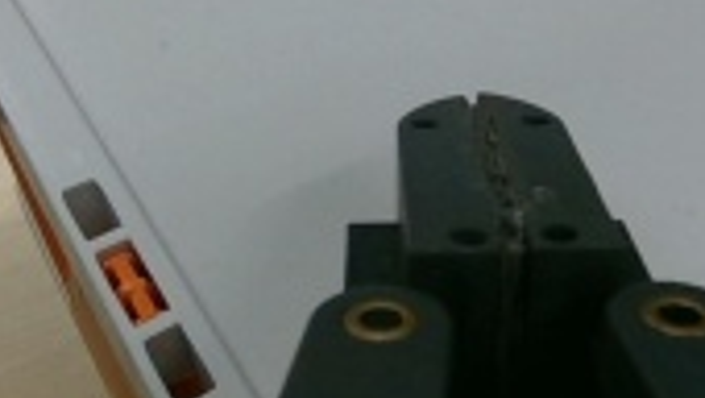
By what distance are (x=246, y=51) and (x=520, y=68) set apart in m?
0.04

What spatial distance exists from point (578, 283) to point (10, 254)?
11.63 inches

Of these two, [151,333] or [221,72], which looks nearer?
[151,333]

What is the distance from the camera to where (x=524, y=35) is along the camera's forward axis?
0.14 metres

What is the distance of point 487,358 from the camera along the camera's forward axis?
7.9 cm

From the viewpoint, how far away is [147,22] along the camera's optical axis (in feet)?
0.47

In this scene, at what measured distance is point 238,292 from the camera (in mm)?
94

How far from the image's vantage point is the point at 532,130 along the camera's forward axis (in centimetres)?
9.3

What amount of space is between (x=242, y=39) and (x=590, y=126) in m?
0.06

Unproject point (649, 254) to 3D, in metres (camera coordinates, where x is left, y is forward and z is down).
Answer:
(-0.030, 0.091, 0.006)

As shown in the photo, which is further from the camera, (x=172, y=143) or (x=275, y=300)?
(x=172, y=143)

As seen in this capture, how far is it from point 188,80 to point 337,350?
74 mm

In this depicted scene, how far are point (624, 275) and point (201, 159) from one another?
65 millimetres

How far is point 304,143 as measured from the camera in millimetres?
106

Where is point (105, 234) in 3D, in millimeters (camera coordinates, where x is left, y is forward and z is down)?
(29, 111, 4)

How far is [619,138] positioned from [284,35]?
2.24 inches

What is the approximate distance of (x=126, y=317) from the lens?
0.10m

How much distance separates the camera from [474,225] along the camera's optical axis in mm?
79

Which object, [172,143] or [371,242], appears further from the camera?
[172,143]

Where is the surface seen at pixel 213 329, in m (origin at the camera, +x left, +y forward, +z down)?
(0.013, 0.089, 0.012)

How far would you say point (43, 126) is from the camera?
123 mm
